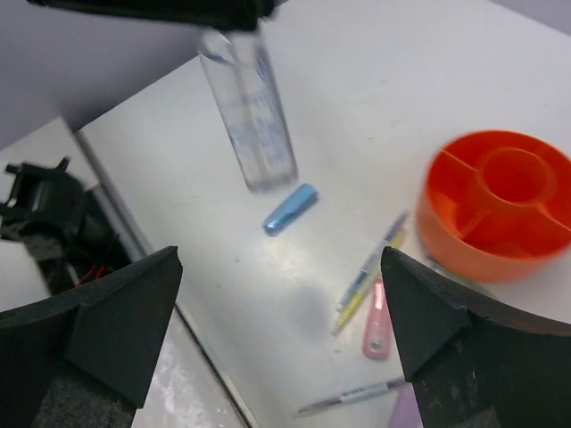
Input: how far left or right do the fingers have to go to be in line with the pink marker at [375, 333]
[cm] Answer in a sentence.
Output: Taken left-right from the claw, the pink marker at [375, 333] is located 9.1 cm to the right.
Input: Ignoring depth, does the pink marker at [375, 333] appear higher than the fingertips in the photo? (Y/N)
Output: N.
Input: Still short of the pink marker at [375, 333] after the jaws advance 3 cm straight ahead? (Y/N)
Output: Y
